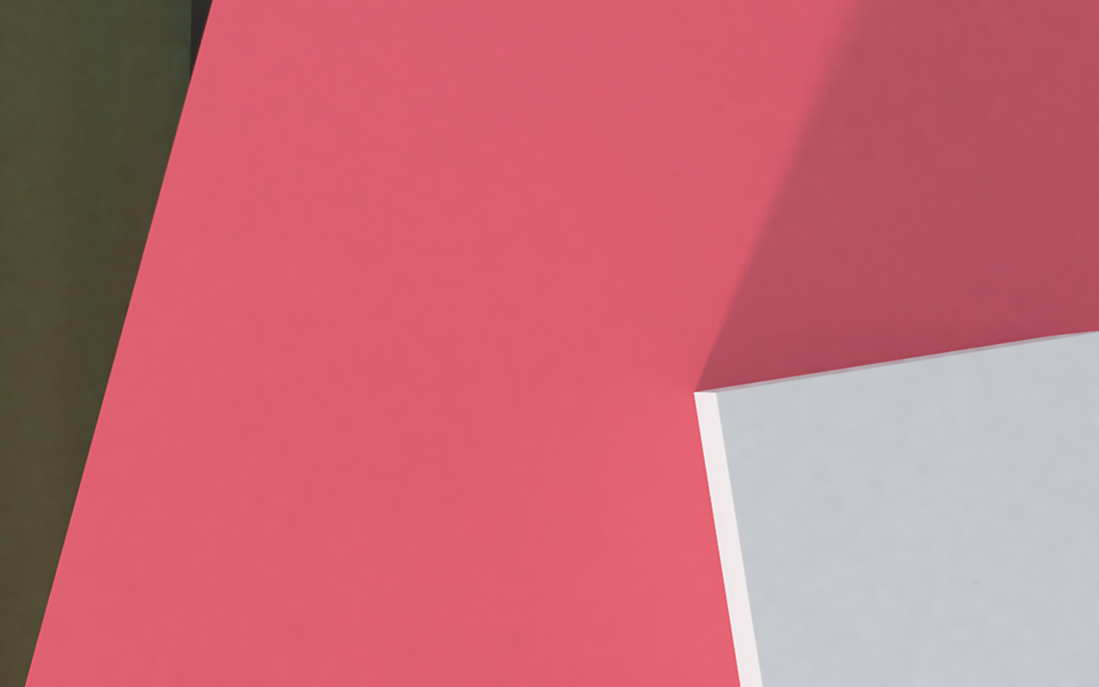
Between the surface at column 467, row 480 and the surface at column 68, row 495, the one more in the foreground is the surface at column 467, row 480.
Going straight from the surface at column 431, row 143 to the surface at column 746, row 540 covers eight centimetres.
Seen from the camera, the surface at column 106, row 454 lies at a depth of thirty-six centimetres.
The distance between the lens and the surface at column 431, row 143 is thirty-six centimetres.
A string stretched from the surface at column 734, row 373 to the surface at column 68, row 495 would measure thirty-four centimetres.
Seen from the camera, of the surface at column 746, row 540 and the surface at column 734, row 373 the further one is the surface at column 734, row 373.
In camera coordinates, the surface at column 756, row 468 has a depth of thirty-one centimetres.
